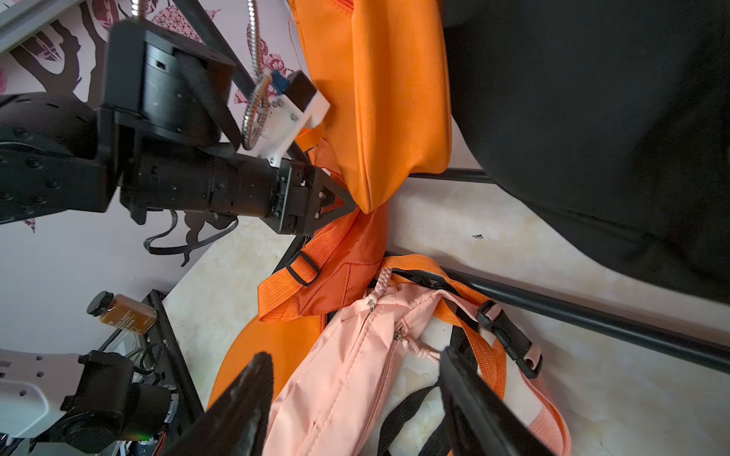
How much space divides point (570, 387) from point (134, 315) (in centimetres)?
70.1

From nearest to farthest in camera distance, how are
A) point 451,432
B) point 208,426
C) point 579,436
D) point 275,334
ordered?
point 208,426 < point 451,432 < point 579,436 < point 275,334

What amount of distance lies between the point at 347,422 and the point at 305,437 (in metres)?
0.041

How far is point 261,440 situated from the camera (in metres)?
0.085

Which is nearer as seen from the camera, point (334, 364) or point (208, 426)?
point (208, 426)

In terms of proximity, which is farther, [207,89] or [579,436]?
[579,436]

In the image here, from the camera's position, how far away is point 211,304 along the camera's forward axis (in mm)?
507

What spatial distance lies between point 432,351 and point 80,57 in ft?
2.339

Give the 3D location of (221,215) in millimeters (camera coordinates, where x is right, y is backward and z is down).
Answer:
(-124, -236, -3)

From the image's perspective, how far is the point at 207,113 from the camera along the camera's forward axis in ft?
0.603

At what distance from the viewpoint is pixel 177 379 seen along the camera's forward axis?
0.428 meters

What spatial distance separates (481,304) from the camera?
28.4 cm

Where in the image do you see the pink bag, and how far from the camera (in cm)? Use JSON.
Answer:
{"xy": [348, 379], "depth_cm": 25.1}

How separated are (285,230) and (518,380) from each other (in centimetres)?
27.1

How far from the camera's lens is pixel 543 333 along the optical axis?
0.267 m

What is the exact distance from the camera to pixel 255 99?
20.8cm

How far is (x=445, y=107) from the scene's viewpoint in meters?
0.199

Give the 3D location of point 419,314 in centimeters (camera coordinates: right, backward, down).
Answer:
(7.0, -28.0, 9.7)
